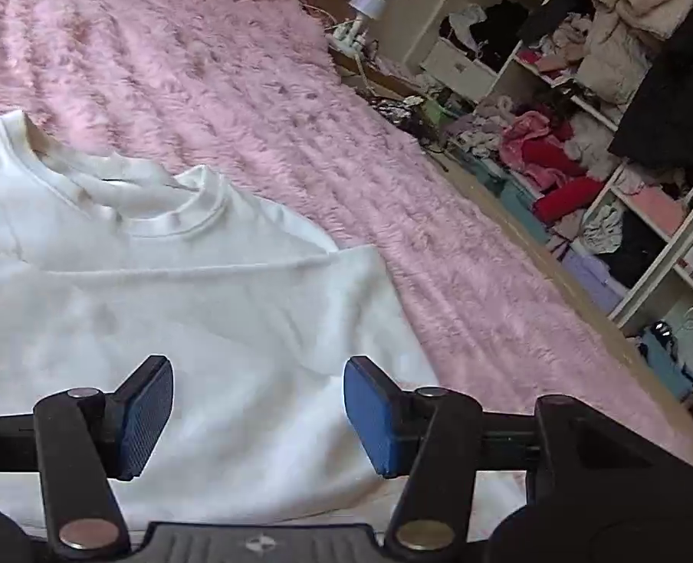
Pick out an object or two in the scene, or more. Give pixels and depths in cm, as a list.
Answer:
- white sweatshirt (11, 303): 23.8 cm
- open wardrobe shelves (662, 89): 178.1 cm

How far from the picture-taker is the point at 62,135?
409mm

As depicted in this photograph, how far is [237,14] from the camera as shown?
1220mm

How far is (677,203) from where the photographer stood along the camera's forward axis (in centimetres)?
181.3

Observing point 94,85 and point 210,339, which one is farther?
point 94,85

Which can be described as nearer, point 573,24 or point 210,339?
point 210,339

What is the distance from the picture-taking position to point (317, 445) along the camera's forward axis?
0.934 feet

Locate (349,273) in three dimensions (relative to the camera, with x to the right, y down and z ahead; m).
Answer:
(0.003, -0.006, 0.473)

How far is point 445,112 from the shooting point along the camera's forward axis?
2.633m

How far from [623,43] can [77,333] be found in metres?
2.338

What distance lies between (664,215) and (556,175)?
0.496 meters

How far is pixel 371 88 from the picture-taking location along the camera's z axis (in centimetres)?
152.3

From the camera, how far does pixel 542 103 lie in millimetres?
2354

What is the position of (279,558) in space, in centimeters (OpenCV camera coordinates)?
(-0.7, 3.2, 6.0)

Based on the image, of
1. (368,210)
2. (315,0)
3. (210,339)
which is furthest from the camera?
(315,0)

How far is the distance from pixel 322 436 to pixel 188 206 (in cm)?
21.2

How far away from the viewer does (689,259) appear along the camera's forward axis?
1779mm

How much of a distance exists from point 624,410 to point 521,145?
1.905 metres
